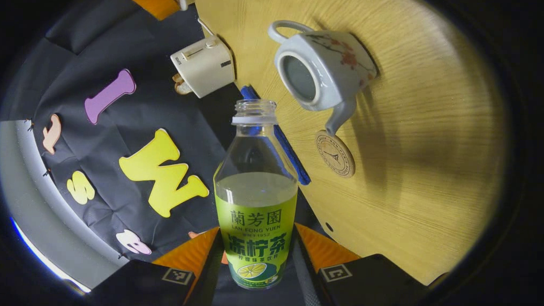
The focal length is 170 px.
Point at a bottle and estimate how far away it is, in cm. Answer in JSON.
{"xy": [255, 176], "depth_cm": 10.3}
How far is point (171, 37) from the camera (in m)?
0.47
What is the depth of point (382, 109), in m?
0.12
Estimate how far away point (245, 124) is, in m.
0.11
